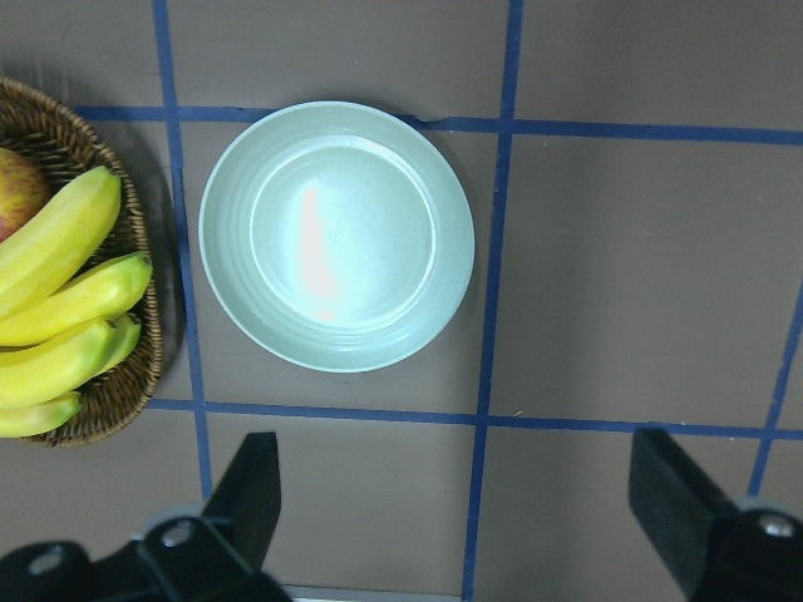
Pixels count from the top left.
Q1. Is the plate @ (335, 228) left or right of the robot hand?
A1. left

Q2. Is the plate @ (335, 228) beyond where the jaws end up after a 39cm advance along their pointing direction? (Y/N)
A2. N

Q3. wrist camera: gripper needs up or down to point at the plate @ (335, 228)?
A3. up

